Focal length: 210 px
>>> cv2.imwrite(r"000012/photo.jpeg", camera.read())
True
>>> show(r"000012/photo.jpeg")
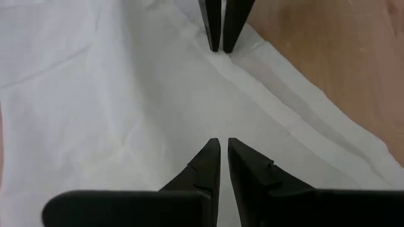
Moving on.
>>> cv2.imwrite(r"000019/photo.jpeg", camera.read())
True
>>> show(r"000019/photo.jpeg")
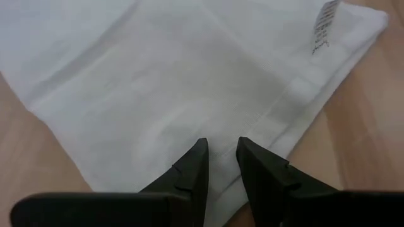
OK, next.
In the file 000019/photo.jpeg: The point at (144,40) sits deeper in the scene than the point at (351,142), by 3 cm.
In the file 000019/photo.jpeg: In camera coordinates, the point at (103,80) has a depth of 12 cm.
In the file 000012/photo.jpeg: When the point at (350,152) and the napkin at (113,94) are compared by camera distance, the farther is the napkin at (113,94).
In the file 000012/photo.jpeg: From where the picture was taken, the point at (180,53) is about 18 cm away.
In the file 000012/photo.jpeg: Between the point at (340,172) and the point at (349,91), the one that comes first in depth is the point at (340,172).
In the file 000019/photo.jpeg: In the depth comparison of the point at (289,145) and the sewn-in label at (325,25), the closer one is the point at (289,145).
